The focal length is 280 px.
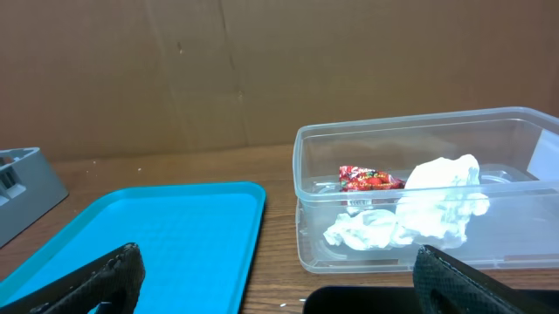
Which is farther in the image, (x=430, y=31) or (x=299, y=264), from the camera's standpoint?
(x=430, y=31)

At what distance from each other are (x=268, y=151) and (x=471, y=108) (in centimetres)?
41.9

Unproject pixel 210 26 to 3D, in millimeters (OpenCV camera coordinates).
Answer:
(-128, -251, 547)

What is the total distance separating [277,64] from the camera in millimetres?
565

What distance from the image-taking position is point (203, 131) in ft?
2.133

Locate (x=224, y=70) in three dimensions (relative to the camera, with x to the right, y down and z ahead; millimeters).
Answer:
(-109, -176, 582)

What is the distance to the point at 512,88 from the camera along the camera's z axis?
0.536m

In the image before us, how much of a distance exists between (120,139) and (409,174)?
0.641 m

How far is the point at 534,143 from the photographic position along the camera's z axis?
1.203ft

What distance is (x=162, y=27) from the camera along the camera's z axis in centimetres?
55.8

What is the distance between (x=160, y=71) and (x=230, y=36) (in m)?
0.172

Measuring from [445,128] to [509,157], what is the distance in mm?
108

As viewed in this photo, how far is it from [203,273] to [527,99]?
25.84 inches

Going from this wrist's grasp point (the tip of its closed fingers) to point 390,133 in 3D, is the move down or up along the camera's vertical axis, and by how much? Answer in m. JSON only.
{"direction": "up", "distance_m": 0.068}

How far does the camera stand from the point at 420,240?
0.934 feet

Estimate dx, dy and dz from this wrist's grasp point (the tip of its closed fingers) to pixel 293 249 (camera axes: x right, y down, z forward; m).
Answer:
(0.021, 0.081, 0.252)

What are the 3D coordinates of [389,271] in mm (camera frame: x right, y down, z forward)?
(119, 123, 297)

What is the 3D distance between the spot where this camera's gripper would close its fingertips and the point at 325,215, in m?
0.199

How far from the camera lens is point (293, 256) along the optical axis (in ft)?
1.105

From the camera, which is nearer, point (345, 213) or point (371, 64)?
point (345, 213)

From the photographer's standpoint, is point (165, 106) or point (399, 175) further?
point (165, 106)

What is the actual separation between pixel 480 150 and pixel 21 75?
0.933m

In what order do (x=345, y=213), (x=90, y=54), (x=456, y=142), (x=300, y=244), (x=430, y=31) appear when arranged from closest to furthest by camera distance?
(x=345, y=213) → (x=300, y=244) → (x=456, y=142) → (x=430, y=31) → (x=90, y=54)

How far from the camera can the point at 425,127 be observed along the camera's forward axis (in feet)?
1.333

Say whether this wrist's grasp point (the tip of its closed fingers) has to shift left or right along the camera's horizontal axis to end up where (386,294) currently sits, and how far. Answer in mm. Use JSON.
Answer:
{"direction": "right", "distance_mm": 91}

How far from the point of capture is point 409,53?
52.9 cm

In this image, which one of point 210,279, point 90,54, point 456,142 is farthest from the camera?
point 90,54
